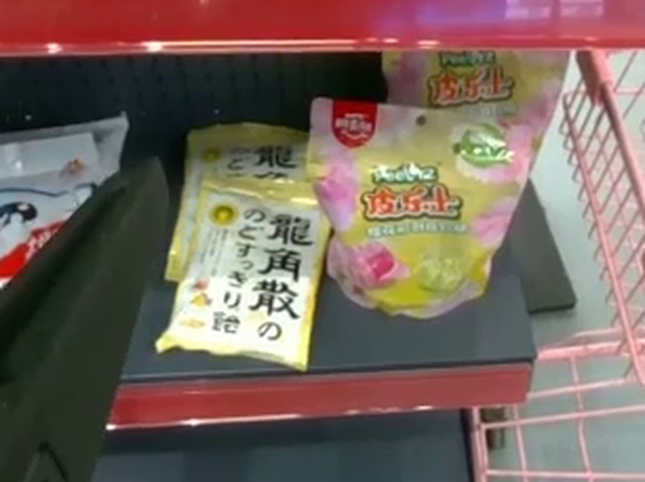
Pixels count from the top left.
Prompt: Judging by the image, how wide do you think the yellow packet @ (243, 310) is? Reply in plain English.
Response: Best guess: 0.119 m.

